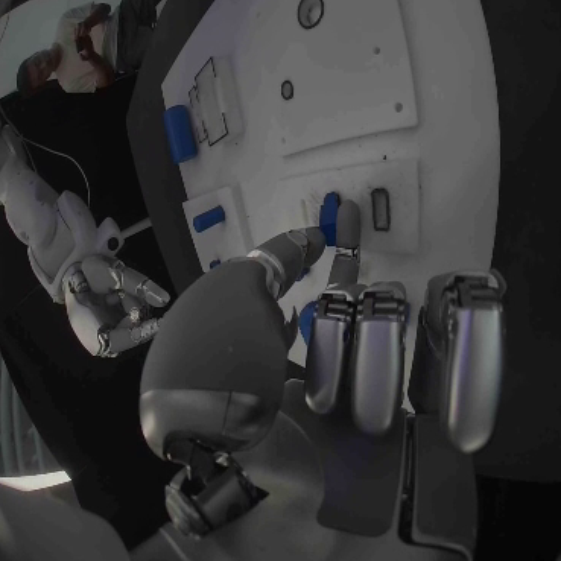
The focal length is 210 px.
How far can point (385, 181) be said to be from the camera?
0.114 m

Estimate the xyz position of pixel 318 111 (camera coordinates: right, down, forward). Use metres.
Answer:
(0.025, -0.093, 0.122)

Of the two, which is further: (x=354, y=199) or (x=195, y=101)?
(x=195, y=101)

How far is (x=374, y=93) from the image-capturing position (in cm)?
9.4

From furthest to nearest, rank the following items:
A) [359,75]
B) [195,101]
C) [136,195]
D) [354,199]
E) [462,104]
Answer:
[136,195], [195,101], [354,199], [359,75], [462,104]

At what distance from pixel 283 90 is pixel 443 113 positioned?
0.371 ft

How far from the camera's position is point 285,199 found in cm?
17.5

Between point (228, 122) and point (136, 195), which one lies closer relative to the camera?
point (228, 122)

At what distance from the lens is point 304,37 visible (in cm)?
10.3

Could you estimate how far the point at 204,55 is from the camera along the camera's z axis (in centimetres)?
17.3

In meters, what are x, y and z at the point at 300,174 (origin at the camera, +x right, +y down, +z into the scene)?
(0.016, -0.071, 0.163)

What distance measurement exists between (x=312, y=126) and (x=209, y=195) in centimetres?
16.3

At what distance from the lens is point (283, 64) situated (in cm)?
12.2

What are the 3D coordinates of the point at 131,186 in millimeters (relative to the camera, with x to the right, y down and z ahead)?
(-889, -425, 998)

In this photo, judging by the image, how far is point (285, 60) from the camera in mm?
119

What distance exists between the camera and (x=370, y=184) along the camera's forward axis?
0.399 ft

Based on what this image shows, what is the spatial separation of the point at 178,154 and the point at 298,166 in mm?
172

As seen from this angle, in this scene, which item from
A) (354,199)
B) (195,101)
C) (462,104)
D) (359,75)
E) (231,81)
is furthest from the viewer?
(195,101)

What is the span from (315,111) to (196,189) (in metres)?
0.222

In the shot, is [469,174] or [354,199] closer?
[469,174]

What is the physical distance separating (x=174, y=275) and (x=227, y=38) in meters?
0.556

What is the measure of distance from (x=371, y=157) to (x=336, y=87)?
0.146 feet

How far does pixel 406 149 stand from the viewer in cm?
10.3
